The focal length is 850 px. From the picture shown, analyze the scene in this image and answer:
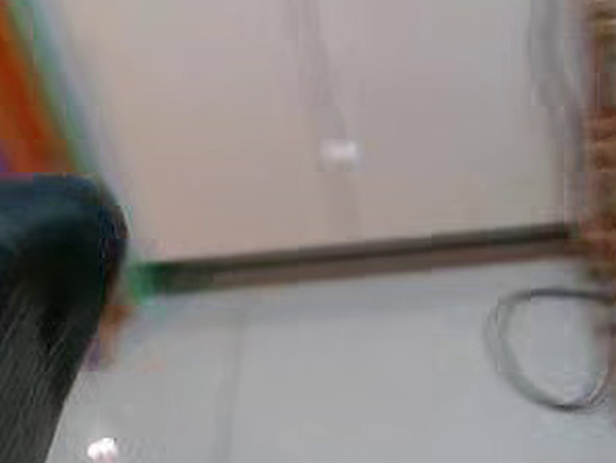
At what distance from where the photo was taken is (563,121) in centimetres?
94.4

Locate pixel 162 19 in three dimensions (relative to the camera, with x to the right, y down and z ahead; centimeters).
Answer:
(-15.6, -22.7, 88.7)

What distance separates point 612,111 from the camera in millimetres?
882

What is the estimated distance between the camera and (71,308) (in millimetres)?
88

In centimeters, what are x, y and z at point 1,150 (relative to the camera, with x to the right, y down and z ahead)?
(-33.5, -8.8, 91.1)

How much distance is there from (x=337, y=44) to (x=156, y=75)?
20.6cm

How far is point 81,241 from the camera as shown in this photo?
89 mm

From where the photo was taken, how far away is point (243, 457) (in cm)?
98.1

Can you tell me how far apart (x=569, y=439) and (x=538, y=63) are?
40.3 cm

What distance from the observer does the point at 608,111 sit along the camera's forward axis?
0.884 metres

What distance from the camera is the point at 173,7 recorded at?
877mm

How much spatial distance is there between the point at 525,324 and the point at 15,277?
1015 mm

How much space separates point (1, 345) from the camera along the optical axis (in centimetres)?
7.2

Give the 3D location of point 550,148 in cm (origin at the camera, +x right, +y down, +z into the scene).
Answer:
(28.0, -9.6, 96.8)

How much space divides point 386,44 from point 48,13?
36.7 cm

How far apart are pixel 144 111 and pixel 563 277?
0.565m

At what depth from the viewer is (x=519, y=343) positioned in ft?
3.355
